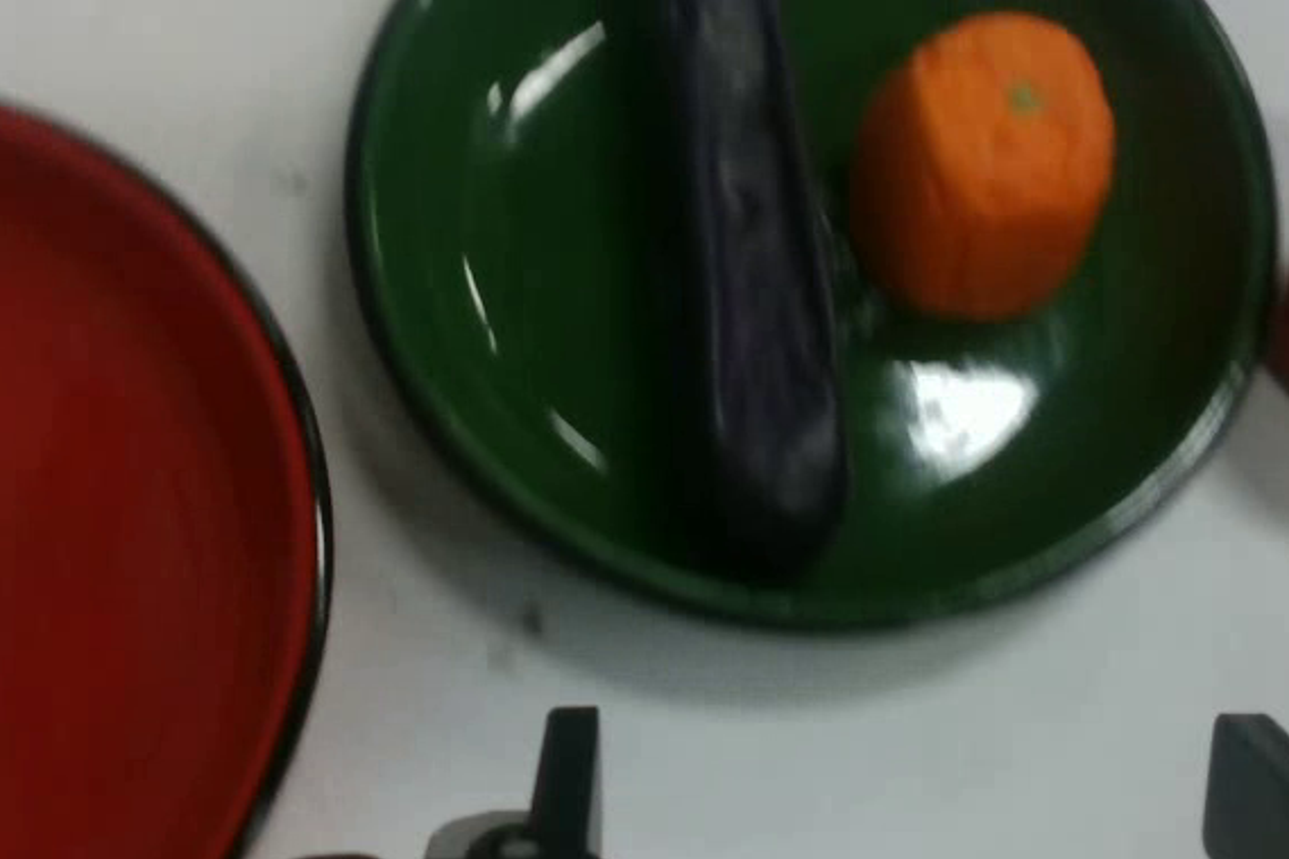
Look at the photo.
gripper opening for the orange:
2.5 in
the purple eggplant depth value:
12.3 in
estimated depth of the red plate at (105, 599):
12.7 in
